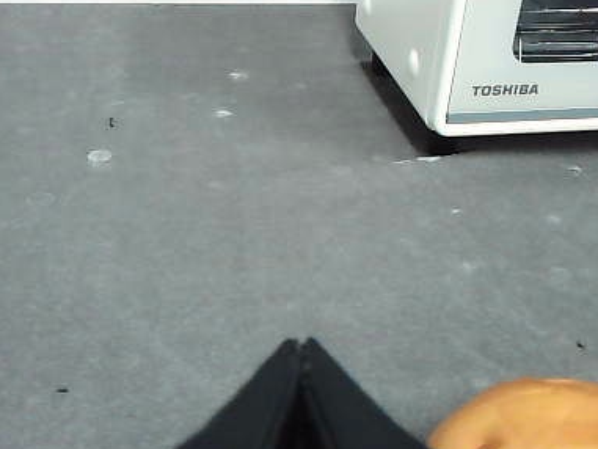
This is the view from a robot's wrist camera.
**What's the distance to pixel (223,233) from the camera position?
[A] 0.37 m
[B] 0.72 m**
[A]

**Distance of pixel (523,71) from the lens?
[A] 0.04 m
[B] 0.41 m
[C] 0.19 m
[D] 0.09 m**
[B]

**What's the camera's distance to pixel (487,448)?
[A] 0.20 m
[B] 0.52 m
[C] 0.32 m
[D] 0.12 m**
[A]

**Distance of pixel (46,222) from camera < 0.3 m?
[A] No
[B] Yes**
[A]

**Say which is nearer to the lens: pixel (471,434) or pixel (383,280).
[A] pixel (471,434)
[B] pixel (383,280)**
[A]

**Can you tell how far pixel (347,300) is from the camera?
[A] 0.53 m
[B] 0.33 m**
[B]

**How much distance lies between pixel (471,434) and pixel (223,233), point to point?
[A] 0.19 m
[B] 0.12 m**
[A]

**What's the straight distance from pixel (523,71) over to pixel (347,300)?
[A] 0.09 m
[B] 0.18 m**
[B]

